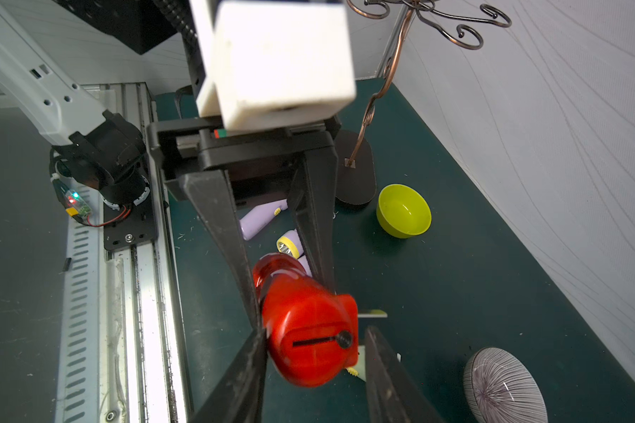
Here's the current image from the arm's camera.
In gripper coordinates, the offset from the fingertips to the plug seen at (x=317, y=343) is 0.002 m right, 0.002 m down and 0.000 m forward.
